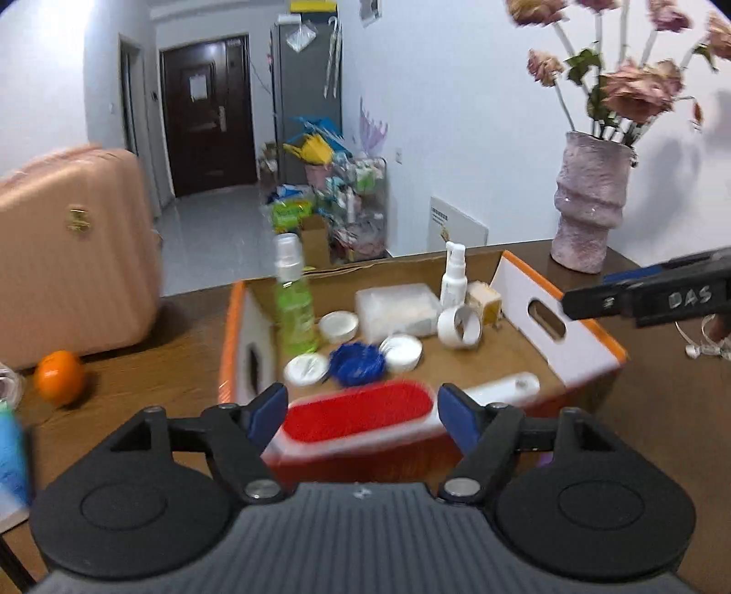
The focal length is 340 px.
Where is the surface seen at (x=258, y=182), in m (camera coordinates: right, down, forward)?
(-1.388, -1.627, 4.158)

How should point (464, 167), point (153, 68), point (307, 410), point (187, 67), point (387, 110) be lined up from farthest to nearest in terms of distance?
point (187, 67) > point (153, 68) > point (387, 110) > point (464, 167) > point (307, 410)

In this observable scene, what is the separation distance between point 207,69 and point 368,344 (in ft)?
14.865

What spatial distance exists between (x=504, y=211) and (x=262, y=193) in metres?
3.261

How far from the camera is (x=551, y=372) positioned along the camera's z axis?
31.9 cm

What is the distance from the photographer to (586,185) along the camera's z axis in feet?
1.416

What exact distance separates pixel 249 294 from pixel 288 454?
0.206 m

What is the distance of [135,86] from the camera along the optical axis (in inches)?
95.54

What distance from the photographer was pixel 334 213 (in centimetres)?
219.0

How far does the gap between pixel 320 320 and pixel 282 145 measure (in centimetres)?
259.2

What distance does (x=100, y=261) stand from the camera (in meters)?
0.277

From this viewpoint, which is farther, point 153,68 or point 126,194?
point 153,68

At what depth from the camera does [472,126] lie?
1.068 m

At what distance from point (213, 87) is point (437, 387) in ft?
14.941

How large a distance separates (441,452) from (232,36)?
4744 millimetres

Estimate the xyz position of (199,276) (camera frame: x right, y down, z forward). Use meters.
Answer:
(-1.116, -0.201, 2.124)

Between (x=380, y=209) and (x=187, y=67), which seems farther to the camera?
(x=187, y=67)

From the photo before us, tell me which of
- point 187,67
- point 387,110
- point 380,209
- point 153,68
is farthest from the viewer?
point 187,67

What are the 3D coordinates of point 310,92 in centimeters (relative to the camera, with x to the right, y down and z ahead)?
(-42.9, -171.9, 235.2)

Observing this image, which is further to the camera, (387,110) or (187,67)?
(187,67)

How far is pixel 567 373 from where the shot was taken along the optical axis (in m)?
0.301

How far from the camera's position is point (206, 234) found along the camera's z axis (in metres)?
2.766

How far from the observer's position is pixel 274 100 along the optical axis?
2.338 metres
